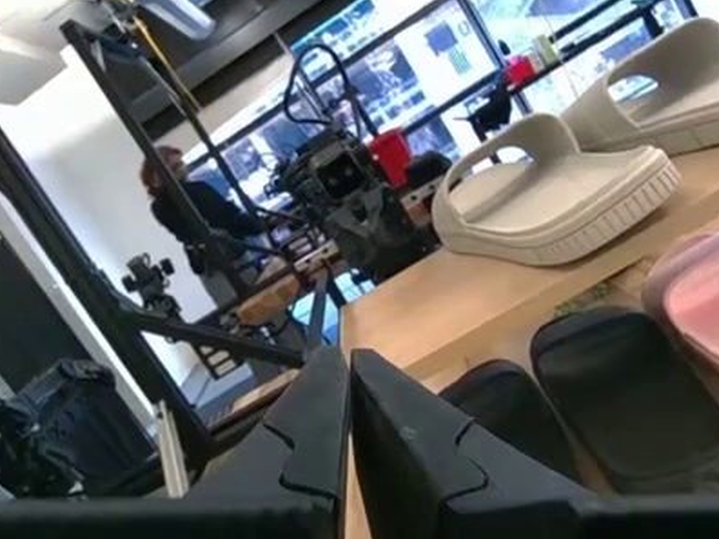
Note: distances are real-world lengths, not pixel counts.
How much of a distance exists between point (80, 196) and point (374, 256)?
3510 mm

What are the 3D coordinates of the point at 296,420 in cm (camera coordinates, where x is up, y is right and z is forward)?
(-1.9, -0.8, 7.5)

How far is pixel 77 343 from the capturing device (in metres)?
3.419

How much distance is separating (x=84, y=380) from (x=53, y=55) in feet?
11.208

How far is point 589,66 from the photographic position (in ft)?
14.954

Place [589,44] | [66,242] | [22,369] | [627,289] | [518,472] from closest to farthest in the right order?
[518,472] → [627,289] → [66,242] → [22,369] → [589,44]

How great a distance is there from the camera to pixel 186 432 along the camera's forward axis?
2.571 feet

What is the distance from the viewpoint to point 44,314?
339.9 cm

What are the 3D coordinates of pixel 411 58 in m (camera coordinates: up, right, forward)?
(1.636, 0.392, 4.665)

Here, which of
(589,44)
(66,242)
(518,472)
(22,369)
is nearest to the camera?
(518,472)

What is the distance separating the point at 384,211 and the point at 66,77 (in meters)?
3.700

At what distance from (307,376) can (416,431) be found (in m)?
0.023

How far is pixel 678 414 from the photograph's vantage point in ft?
1.189

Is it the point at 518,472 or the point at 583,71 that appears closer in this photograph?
the point at 518,472

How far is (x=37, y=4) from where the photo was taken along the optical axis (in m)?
3.372

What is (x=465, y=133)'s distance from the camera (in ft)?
15.441

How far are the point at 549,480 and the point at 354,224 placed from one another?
1.659 feet

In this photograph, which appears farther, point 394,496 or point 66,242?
point 66,242

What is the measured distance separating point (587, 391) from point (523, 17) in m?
4.717

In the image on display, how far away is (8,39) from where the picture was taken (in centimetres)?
334.5

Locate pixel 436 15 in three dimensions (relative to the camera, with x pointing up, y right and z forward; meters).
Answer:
(1.946, 0.581, 4.609)

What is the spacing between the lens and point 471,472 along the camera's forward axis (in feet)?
0.215
